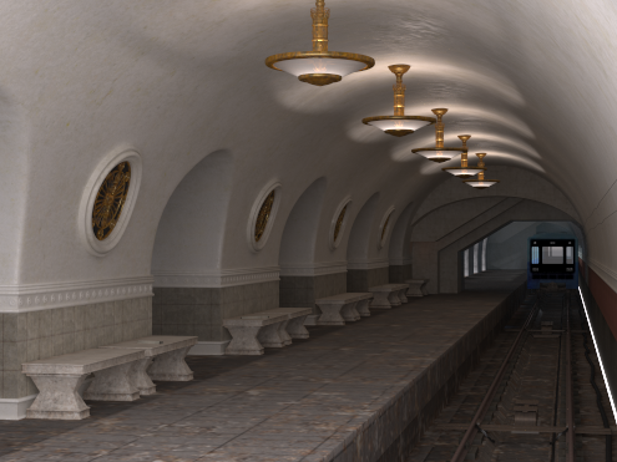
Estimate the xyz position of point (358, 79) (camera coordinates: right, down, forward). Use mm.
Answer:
(700, -2129, 15440)

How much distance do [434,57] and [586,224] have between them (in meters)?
15.1

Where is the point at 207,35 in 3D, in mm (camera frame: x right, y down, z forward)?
(-994, -1934, 10966)

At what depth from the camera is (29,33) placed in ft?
28.3

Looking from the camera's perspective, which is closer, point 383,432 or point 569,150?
point 383,432

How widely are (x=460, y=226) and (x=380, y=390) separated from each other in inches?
909

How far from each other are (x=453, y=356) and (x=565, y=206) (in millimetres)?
16570

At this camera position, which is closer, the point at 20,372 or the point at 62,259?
the point at 20,372

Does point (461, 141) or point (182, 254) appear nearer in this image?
point (182, 254)

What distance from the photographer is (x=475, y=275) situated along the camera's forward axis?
56183mm

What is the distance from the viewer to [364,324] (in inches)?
870

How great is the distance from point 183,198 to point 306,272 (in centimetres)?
636

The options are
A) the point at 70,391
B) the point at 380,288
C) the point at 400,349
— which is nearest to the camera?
the point at 70,391

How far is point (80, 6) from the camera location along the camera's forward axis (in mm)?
8825

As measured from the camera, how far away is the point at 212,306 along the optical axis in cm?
1611

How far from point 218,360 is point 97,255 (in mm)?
3997

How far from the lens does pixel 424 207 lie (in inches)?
1339

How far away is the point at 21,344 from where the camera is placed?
1030cm

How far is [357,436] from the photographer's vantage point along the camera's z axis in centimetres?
960

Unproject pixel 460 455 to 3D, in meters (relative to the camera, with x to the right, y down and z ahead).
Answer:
(1.80, 2.65, 13.01)

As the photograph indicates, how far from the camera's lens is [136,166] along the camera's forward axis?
39.4 ft

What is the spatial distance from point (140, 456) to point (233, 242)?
8321mm

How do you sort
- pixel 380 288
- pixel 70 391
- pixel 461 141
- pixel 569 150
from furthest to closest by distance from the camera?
pixel 380 288
pixel 461 141
pixel 569 150
pixel 70 391
